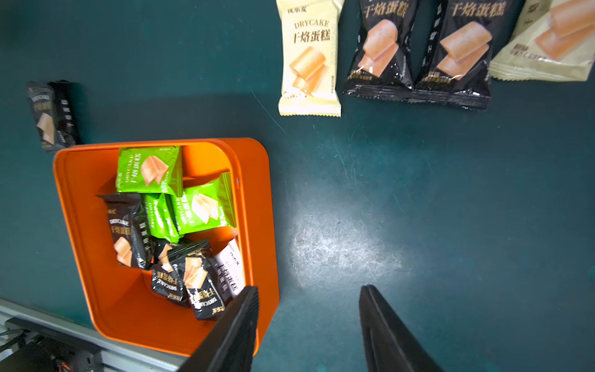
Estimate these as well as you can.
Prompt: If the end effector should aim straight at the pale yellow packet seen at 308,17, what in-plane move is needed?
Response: right: 0.2 inches / up: 4.9 inches

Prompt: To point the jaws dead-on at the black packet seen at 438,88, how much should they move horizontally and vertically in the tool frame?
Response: right: 4.0 inches / up: 3.1 inches

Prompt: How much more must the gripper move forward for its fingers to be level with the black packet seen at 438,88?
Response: 4.1 inches

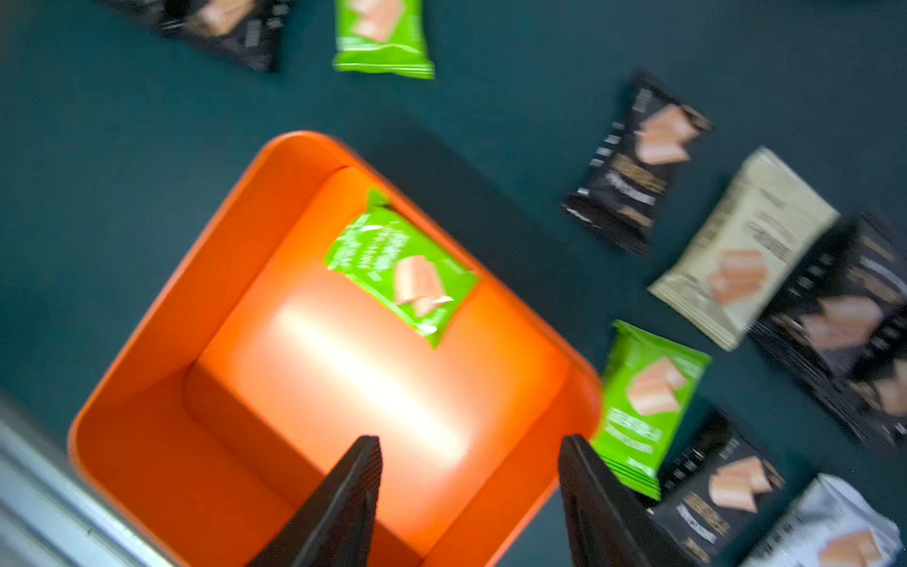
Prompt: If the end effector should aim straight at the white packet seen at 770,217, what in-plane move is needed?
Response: right: 7.0 inches / up: 1.5 inches

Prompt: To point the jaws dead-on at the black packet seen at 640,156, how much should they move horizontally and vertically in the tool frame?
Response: right: 4.1 inches / up: 2.6 inches

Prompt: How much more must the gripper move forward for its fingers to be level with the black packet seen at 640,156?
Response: 5.1 inches

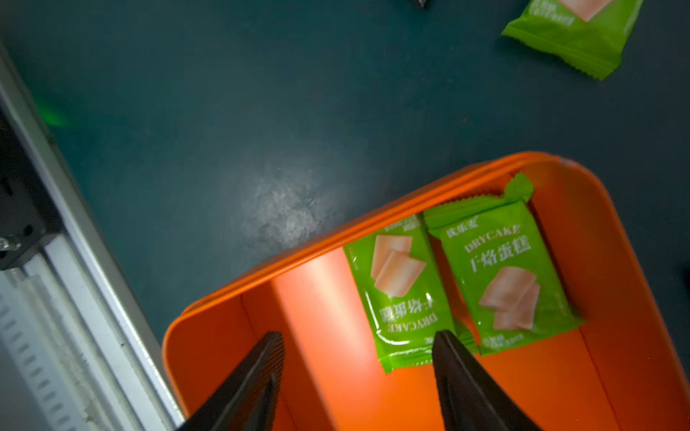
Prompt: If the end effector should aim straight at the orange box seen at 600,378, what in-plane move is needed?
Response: right: 5.4 inches / down: 1.8 inches

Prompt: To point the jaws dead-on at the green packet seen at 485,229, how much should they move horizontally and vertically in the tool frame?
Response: right: 2.6 inches / up: 1.1 inches

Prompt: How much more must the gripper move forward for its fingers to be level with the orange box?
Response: 0.7 inches

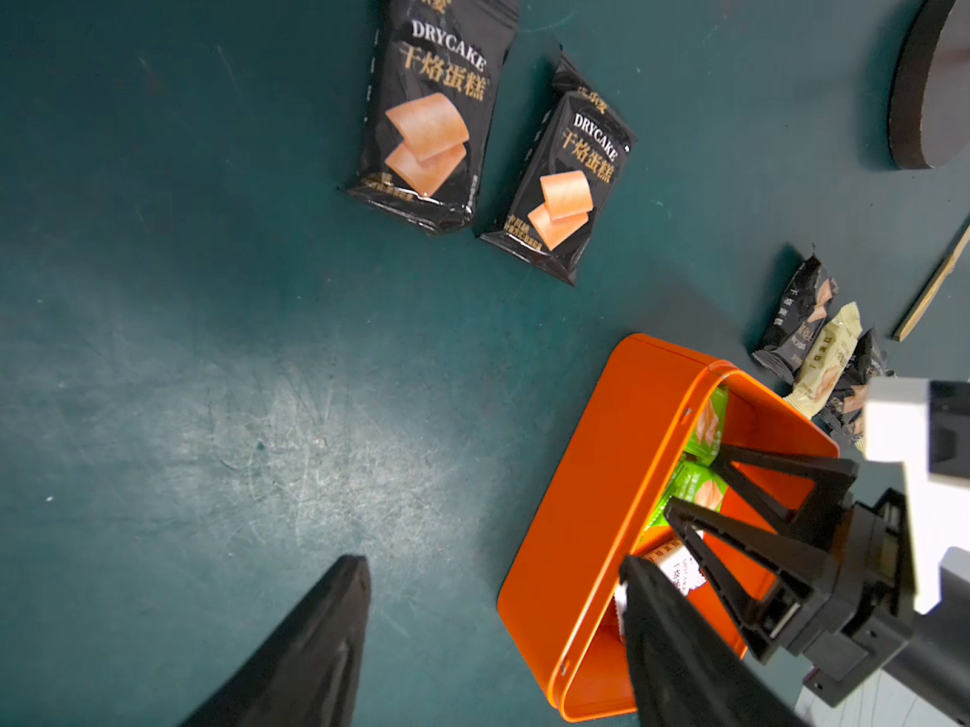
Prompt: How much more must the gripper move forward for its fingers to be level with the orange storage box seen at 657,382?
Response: 4.3 inches

